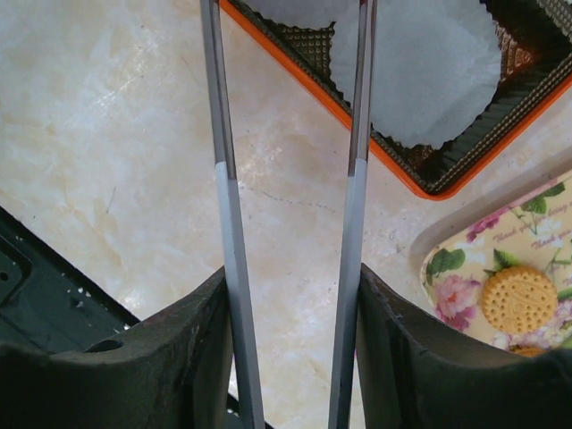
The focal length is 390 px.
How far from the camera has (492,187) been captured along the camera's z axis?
246mm

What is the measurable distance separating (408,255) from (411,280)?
0.75 inches

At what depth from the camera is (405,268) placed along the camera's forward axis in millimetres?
266

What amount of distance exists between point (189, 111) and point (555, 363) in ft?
0.81

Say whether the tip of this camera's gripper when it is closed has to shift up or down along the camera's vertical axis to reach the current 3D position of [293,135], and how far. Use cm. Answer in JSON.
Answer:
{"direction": "up", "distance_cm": 7.2}

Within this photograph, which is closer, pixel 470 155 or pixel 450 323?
pixel 470 155

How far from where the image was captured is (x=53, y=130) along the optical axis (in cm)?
26.2

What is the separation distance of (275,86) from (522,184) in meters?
0.17

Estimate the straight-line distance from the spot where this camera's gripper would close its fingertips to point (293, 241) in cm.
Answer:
11.9

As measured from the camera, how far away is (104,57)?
9.72 inches

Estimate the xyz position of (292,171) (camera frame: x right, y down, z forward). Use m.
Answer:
(0.005, -0.028, 0.255)

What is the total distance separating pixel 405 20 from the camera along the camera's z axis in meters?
0.21

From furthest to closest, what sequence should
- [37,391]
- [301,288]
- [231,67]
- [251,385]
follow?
[301,288], [231,67], [251,385], [37,391]

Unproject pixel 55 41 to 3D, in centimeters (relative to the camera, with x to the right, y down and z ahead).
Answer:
(-14.3, -10.8, 24.7)

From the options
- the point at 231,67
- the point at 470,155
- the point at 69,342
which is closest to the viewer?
the point at 470,155

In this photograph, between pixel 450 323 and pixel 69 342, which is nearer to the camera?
pixel 450 323

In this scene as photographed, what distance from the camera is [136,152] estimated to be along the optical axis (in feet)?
0.86

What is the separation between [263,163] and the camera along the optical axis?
0.26 metres

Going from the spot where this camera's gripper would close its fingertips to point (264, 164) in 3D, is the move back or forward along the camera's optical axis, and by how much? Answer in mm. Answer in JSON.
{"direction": "forward", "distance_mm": 107}

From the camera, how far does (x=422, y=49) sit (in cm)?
21.6

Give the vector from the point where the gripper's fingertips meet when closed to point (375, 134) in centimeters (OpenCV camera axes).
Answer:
(4.5, -6.5, 6.1)

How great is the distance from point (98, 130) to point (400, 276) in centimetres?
22.6

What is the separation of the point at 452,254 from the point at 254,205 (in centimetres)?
13.9

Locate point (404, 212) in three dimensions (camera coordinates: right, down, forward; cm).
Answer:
(8.0, -0.1, 25.5)

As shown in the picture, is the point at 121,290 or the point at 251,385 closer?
the point at 251,385

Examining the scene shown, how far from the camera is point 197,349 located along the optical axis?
0.09 meters

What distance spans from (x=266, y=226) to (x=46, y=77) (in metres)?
0.17
